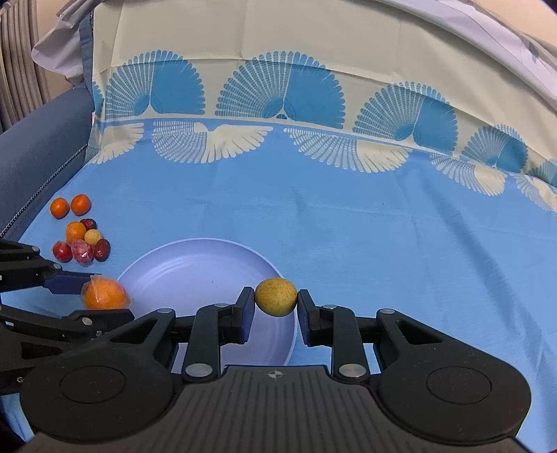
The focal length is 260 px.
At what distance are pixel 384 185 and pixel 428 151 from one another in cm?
23.1

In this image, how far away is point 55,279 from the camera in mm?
139

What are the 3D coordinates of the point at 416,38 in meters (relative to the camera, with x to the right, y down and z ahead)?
(0.307, -0.428, 0.386)

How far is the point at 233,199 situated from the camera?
386 mm

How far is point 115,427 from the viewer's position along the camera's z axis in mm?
32

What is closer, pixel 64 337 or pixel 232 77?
pixel 64 337

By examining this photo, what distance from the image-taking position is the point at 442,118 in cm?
48.4

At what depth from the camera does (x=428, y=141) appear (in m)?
0.525

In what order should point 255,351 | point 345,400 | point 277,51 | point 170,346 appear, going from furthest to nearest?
1. point 277,51
2. point 255,351
3. point 170,346
4. point 345,400

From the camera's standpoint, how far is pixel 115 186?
41.2cm

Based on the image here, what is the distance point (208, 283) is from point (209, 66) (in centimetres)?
45.7

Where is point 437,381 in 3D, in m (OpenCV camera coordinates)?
(0.039, 0.035, 0.046)

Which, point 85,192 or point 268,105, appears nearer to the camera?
point 85,192

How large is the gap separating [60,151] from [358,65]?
2.174 ft

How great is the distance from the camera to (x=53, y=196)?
374 millimetres

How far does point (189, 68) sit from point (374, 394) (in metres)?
0.613

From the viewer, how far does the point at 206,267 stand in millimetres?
294

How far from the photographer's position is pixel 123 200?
1.264 ft

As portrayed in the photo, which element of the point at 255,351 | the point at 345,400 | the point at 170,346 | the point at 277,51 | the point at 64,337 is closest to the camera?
the point at 345,400

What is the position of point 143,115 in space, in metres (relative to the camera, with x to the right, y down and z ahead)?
(-0.315, -0.281, 0.514)

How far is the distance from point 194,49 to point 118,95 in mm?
212

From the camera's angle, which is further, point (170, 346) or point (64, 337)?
point (64, 337)

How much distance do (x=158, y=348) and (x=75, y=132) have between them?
619 millimetres
